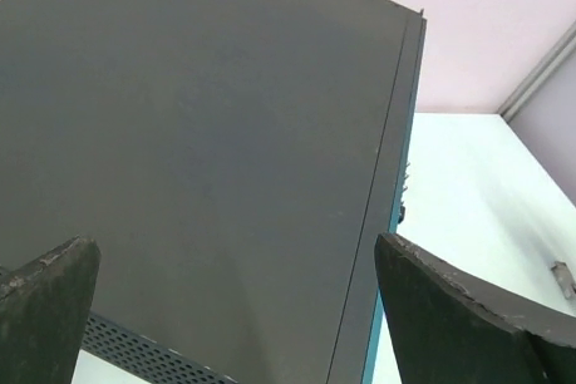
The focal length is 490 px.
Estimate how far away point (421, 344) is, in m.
0.113
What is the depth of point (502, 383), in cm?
7.8
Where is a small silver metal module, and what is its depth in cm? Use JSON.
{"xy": [561, 280], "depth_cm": 75.9}
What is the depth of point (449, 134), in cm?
93.6
